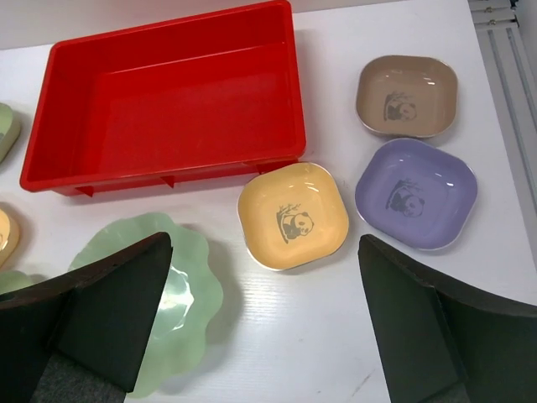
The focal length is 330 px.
Question: The green plate at pixel (190, 301) is fixed in place; which horizontal direction should the yellow plate at pixel (294, 217) be shifted to reach it?
Answer: left

Question: Which way in the image, up or down, should the robot move the yellow plate at pixel (294, 217) to put it at the green plate at pixel (190, 301)?
Answer: down

Question: do the fingertips overshoot the yellow plate at pixel (294, 217) when the gripper goes 3in forward? Answer yes or no.
Answer: no

